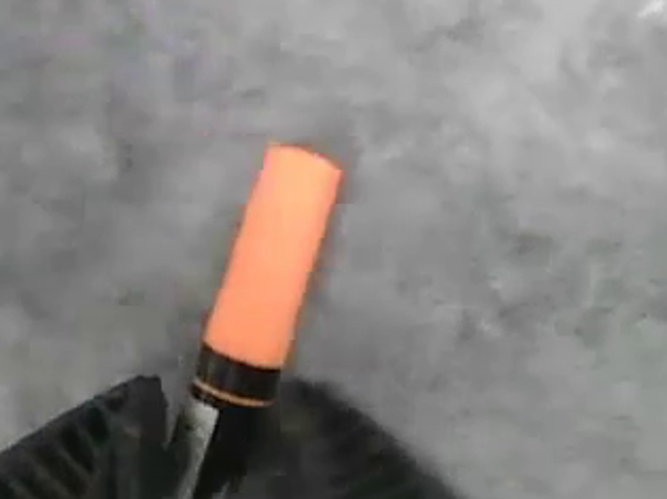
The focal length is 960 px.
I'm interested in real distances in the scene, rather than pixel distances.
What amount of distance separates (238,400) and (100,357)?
2.0 cm

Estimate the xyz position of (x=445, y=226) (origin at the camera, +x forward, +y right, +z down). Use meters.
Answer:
(0.123, 0.014, -0.003)

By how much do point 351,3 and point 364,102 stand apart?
1.3 centimetres

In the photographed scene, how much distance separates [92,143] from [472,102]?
0.161ft

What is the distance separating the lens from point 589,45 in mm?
121

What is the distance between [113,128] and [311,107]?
2.6 cm

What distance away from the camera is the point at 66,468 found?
10.4 cm

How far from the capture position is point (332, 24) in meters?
0.121

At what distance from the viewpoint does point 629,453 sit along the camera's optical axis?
12.4cm

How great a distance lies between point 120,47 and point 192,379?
44mm

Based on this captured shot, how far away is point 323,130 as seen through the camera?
12.2cm

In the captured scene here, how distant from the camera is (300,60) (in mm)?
121

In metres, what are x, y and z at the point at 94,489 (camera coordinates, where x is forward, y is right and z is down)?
(0.102, -0.026, 0.026)

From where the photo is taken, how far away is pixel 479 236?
123mm

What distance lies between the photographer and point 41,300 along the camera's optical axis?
125 mm

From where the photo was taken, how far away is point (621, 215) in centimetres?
12.3

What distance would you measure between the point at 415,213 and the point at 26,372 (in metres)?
0.055

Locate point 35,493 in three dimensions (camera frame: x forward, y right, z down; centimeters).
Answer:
(9.9, -3.1, 2.6)
